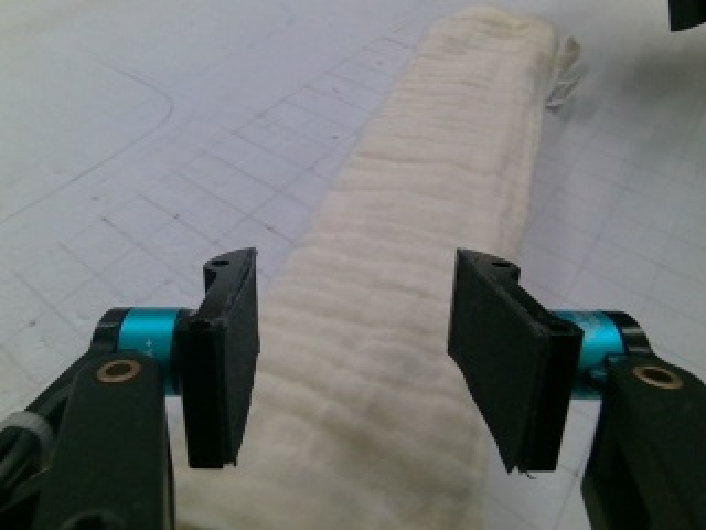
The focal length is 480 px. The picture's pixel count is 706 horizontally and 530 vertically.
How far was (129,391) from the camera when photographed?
2.39 inches

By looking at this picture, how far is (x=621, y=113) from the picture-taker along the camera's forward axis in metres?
0.269

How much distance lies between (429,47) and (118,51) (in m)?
0.192

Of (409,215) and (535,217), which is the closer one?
(409,215)

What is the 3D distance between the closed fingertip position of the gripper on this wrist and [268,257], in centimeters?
7.9

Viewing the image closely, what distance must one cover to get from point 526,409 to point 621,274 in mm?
142

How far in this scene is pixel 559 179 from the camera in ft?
0.750

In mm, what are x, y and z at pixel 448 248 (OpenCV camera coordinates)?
(31, -5, 163)

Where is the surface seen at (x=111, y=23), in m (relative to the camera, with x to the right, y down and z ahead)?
(-0.166, -0.167, 0.314)

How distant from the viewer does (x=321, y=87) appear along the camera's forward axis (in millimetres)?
271

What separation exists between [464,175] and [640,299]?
0.259 ft

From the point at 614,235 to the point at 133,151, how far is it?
0.717 feet

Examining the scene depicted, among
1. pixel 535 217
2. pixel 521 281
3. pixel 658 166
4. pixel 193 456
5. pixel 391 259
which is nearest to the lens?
pixel 193 456

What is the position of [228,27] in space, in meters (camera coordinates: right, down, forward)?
(-0.085, -0.161, 0.316)

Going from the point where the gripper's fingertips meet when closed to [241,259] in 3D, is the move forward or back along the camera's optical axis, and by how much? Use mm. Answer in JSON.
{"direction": "back", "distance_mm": 19}

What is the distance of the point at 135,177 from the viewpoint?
21.1 centimetres

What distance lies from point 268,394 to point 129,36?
11.39 inches

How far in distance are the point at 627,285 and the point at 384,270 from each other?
10.0 cm

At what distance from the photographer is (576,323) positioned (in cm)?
7.9

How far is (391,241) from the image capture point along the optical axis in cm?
16.4

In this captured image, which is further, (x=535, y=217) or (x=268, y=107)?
(x=268, y=107)

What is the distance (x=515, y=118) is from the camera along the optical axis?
0.213 metres

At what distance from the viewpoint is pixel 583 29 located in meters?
0.338

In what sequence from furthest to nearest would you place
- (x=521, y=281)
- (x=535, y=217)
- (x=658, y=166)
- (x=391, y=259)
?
(x=658, y=166) → (x=535, y=217) → (x=521, y=281) → (x=391, y=259)

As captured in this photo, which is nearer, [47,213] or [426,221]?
[426,221]

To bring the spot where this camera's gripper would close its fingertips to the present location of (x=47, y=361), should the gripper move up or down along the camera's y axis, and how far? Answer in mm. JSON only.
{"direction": "down", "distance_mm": 24}

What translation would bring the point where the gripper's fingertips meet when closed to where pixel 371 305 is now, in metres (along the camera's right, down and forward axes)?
(0.006, 0.004, 0.025)
